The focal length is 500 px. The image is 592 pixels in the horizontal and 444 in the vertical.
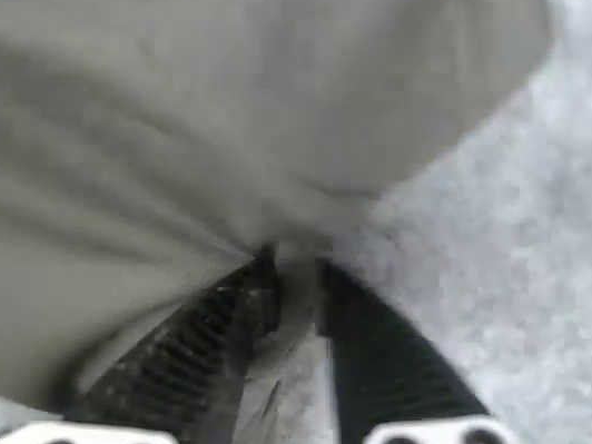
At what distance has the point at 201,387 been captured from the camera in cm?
9.1

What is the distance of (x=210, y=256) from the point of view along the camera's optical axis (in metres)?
0.131

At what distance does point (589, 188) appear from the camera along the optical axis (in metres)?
0.105

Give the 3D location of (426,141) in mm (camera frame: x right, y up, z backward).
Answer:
(27, 17, -104)

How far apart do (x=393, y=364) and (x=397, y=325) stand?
0.040ft

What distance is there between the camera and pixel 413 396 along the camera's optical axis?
0.089 m

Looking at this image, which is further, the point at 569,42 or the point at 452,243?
the point at 452,243

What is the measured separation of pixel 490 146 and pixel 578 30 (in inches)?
1.00

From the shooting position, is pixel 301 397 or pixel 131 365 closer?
pixel 131 365

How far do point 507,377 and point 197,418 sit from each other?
10.1 cm

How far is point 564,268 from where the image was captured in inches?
4.71

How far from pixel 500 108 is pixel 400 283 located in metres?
0.051

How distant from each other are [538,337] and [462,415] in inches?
2.51

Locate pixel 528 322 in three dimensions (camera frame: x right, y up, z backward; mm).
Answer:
(61, -26, -132)

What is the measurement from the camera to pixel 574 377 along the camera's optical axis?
14.4cm

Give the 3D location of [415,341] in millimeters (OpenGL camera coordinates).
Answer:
(24, -24, -102)

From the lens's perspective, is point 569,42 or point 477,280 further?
point 477,280

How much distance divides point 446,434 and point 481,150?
2.17 inches

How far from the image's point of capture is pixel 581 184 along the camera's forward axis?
0.104 meters

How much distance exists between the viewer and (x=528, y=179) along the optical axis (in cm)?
10.5

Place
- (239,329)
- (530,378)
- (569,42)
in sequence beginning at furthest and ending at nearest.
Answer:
1. (530,378)
2. (239,329)
3. (569,42)

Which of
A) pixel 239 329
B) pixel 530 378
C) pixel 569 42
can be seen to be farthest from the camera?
pixel 530 378

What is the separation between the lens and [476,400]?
0.287ft
